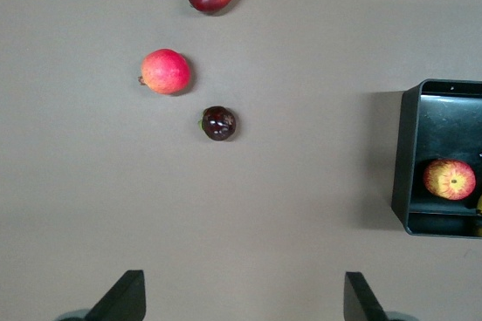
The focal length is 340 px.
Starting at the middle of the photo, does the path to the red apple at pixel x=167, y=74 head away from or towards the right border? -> away from
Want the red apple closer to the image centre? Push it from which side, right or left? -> left
